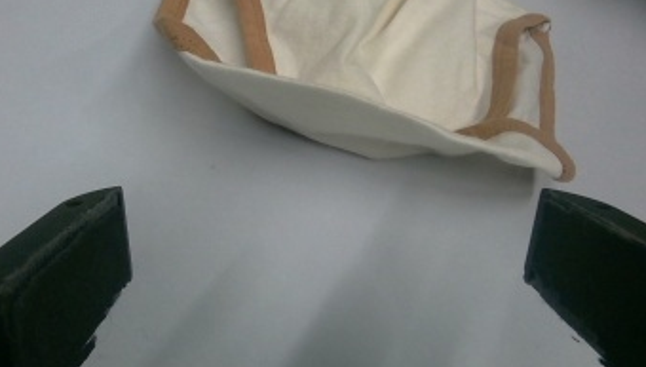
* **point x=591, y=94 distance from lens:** 10 inches
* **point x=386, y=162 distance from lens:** 7 inches
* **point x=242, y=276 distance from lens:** 5 inches
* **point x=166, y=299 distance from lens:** 5 inches
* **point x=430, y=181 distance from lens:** 7 inches
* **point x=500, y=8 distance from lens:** 11 inches
